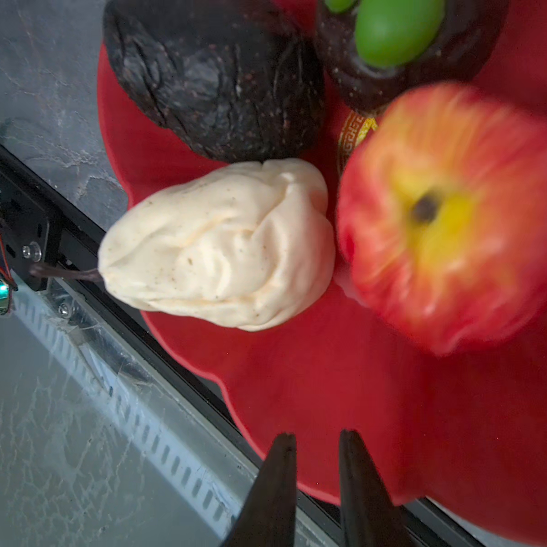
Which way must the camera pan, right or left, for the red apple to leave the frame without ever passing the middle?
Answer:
Left.
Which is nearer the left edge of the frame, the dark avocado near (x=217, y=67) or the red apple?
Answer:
The dark avocado.
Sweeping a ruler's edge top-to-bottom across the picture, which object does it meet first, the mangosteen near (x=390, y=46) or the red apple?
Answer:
The mangosteen.
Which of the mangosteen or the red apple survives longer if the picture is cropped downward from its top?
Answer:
The red apple.
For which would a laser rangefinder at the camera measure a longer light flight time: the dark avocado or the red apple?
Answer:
The dark avocado.
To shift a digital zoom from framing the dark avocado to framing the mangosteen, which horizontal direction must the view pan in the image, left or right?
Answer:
Right.
